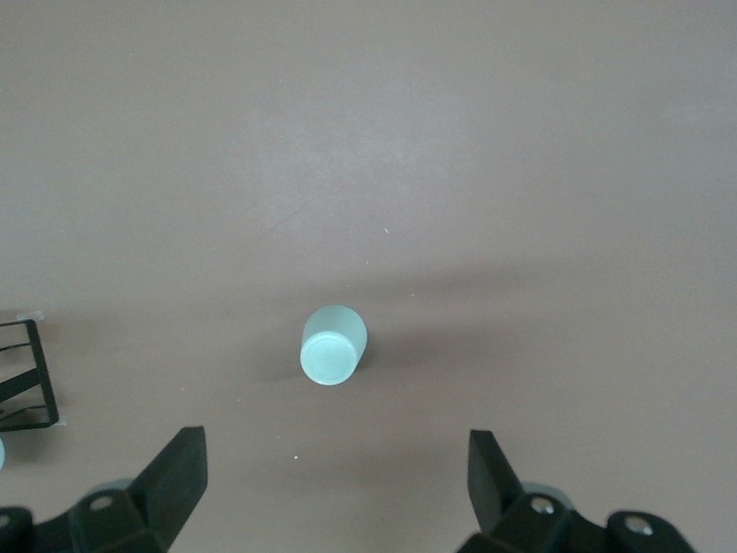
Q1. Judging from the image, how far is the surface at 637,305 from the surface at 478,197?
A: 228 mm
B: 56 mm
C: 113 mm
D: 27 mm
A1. A

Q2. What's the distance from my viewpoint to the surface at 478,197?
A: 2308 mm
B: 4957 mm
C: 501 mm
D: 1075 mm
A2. C

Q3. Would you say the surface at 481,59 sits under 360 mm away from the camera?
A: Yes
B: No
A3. B

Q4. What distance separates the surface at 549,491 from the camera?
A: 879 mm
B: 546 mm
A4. B

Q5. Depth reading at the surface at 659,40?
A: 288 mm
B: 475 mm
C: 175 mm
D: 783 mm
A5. B

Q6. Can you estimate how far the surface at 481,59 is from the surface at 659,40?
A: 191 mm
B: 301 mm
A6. A

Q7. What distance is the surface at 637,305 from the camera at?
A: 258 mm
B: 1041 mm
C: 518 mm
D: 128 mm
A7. C

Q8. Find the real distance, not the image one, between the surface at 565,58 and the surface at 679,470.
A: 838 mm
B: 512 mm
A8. B

